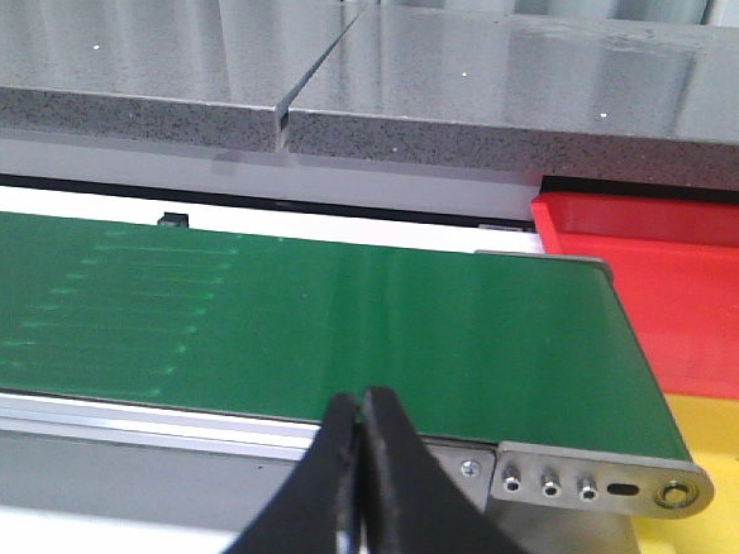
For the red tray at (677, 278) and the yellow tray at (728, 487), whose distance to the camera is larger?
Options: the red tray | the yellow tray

the red tray

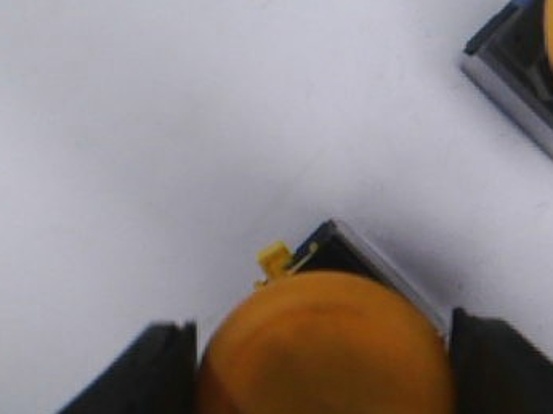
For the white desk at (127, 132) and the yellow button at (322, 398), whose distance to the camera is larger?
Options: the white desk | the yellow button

the white desk

